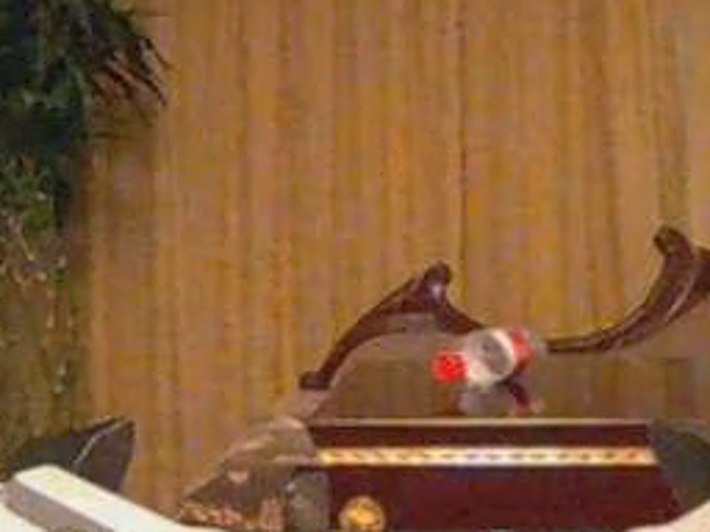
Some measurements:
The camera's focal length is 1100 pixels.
Q: What's the distance from my viewpoint to the surface at <273, 198>? Reply in plain English.
A: The camera sees the surface at <273, 198> at a depth of 3.22 m.
Q: which is deeper the surface at <436, 297> or the surface at <511, 106>
Reply in plain English.
A: For the surface at <436, 297> versus the surface at <511, 106>, the deeper object is the surface at <511, 106>.
Q: how far between the surface at <597, 128> and the surface at <184, 228>
Reply in plain English.
A: The segment joining the surface at <597, 128> and the surface at <184, 228> has a length of 1.24 m.
Q: camera to the surface at <309, 242> distance pls
Reply in plain English.
A: Measured from the camera, the surface at <309, 242> is 3.22 m away.
Q: Straight-line distance, the surface at <273, 198> to the surface at <436, 297>? Reply in plain English.
A: The estimated distance from the surface at <436, 297> to the surface at <273, 198> is 0.76 m.
Q: distance from the surface at <511, 106> to the surface at <167, 34>? Reply in plain English.
A: The vector from the surface at <511, 106> to the surface at <167, 34> has a length of 1.04 m.
Q: quick q: the surface at <167, 34> under 6.7 m from the cam? (Y/N)
A: Y
